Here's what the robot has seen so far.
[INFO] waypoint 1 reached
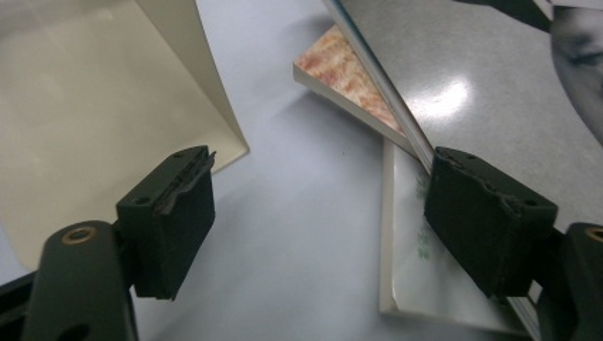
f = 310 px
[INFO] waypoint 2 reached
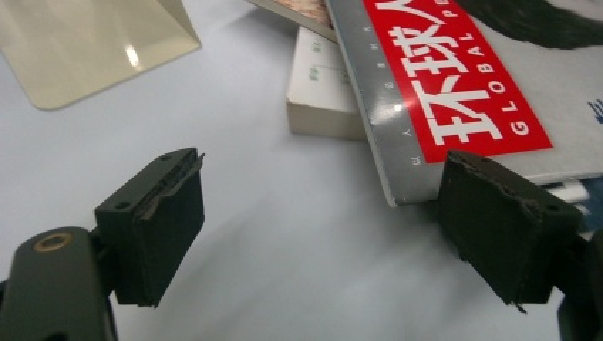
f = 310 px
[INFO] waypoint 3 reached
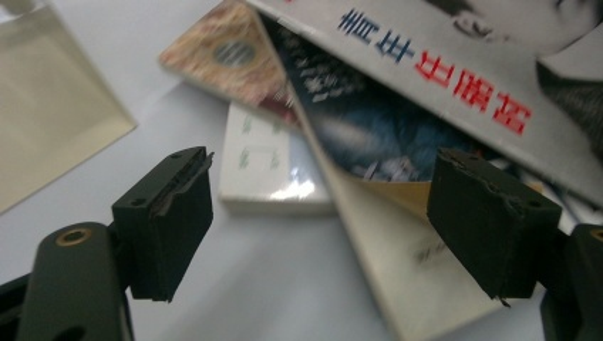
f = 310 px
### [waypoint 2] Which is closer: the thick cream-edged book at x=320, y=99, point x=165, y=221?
Point x=165, y=221 is the nearer one.

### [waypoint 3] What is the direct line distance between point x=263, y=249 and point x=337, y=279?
About 37 mm apart.

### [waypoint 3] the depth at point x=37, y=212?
Around 149 mm.

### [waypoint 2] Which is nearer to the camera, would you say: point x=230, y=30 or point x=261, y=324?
It's point x=261, y=324.

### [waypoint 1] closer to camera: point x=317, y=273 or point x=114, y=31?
Point x=317, y=273, I think.

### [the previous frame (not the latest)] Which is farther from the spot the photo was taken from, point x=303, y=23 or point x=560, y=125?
Looks like point x=303, y=23.

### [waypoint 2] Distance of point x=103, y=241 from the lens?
About 67 mm.

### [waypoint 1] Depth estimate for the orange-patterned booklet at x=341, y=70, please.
122 mm, roughly.

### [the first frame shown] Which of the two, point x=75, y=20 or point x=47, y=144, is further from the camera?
Point x=75, y=20 is further away.

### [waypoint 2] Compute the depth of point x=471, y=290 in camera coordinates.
I'd say 116 mm.

